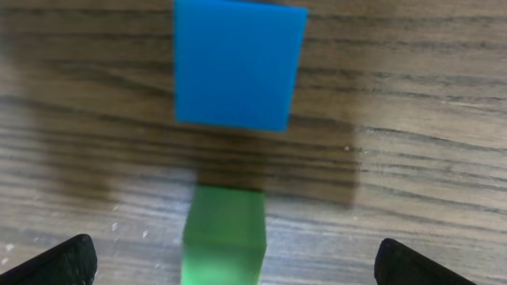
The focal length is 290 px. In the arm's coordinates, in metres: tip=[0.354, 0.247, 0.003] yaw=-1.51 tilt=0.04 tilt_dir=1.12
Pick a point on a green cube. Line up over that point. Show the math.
Green cube: at (223, 239)
Where the gripper would land: (234, 251)
Offset right in the image ~ -0.003 m
Offset up in the image ~ 0.012 m
Image right, in the arm's axes = (cos(yaw), sin(yaw)) = (cos(-1.51), sin(-1.51)) = (0.061, -0.998)
Image up, in the arm's axes = (-sin(yaw), cos(yaw)) = (0.998, 0.061)
Move = offset right * image right + offset up * image up = -0.003 * (0.061, -0.998) + 0.012 * (0.998, 0.061) = (0.012, 0.004) m
Goal = tip + move = (0.354, 0.247) + (0.012, 0.004) = (0.366, 0.251) m
Length of the move = sqrt(0.012**2 + 0.004**2) = 0.013 m
Lined up already (within 0.02 m)? 0.013 < 0.02, so yes
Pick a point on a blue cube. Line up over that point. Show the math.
Blue cube: at (239, 61)
Where the gripper would land: (234, 251)
Offset right in the image ~ 0.000 m
Offset up in the image ~ 0.064 m
Image right, in the arm's axes = (cos(yaw), sin(yaw)) = (cos(-1.51), sin(-1.51)) = (0.061, -0.998)
Image up, in the arm's axes = (-sin(yaw), cos(yaw)) = (0.998, 0.061)
Move = offset right * image right + offset up * image up = 0.000 * (0.061, -0.998) + 0.064 * (0.998, 0.061) = (0.064, 0.004) m
Goal = tip + move = (0.354, 0.247) + (0.064, 0.004) = (0.418, 0.251) m
Length of the move = sqrt(0.064**2 + 0.004**2) = 0.064 m
Lined up already (within 0.02 m)? 0.064 >= 0.02, so no
